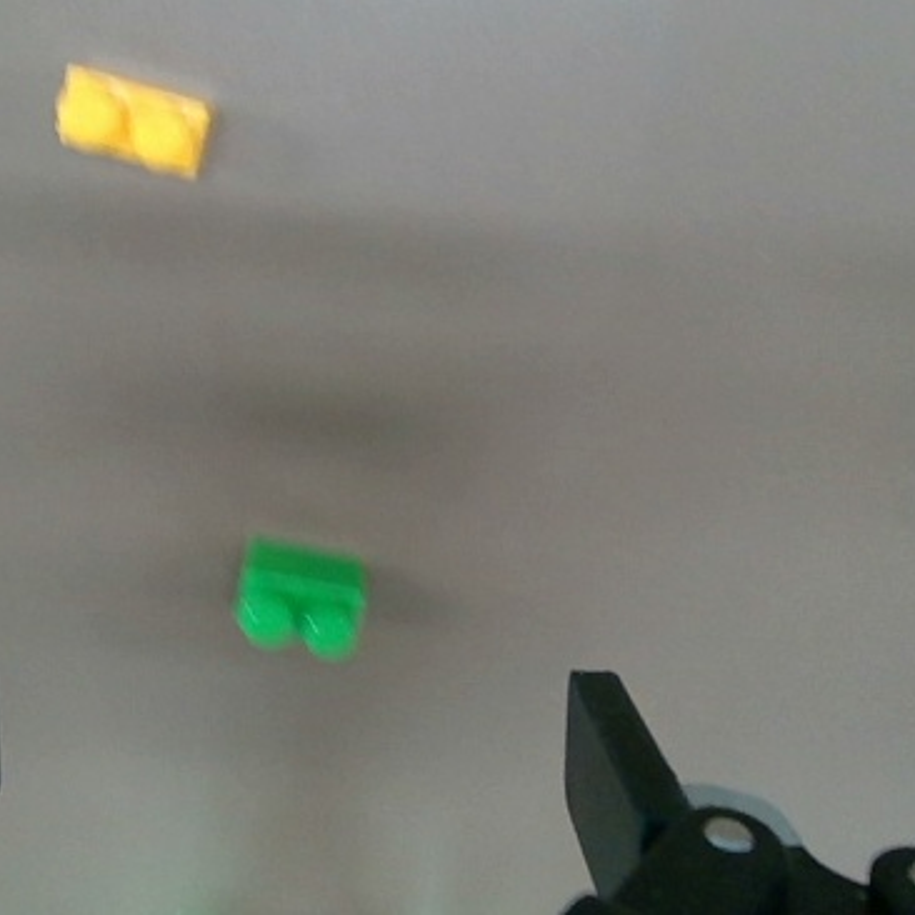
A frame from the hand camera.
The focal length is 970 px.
what length is the block at column 143, row 126
Answer in centimetres.
about 6cm
Let me know the depth of the block at column 143, row 126. Answer in centimetres.
about 43cm
The block at column 143, row 126: how wide (centimetres)?
about 3cm
